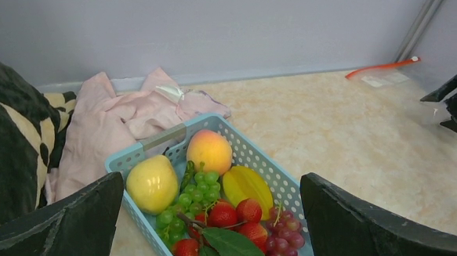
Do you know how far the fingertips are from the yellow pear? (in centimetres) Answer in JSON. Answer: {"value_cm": 29.5}
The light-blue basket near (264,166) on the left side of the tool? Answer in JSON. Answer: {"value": false}
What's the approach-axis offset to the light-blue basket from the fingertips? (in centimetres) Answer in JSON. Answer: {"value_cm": 19.6}
